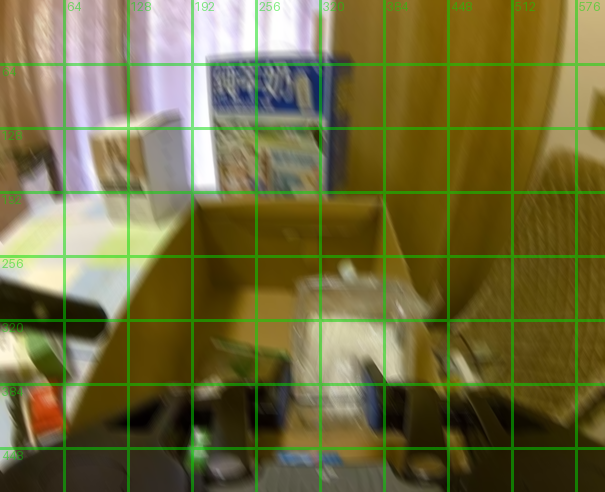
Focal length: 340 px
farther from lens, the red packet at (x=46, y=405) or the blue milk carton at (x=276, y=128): blue milk carton
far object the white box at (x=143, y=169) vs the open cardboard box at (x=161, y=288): white box
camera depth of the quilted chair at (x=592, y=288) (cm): 41.0
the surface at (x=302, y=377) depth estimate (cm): 12.8
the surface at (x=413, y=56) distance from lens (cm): 56.3
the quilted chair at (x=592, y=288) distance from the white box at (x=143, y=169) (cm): 77.5
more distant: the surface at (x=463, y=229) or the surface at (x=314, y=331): surface at (x=463, y=229)
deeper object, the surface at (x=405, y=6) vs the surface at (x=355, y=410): surface at (x=405, y=6)
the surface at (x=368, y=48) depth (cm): 56.1
